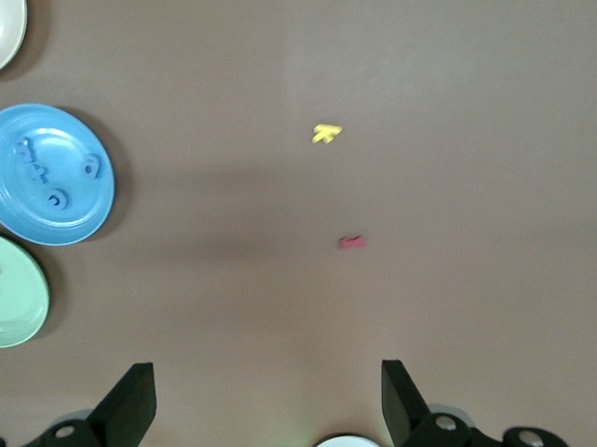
lens-to-blue plate near [12, 200] distance	55.2 cm
viewer distance to the surface at [117, 142]	53.8 cm
camera depth of the green plate near [17, 306]	60.2 cm
the surface at [298, 347] distance from lens	62.2 cm
more distant: the surface at [434, 382] or the surface at [410, 92]	The surface at [434, 382]
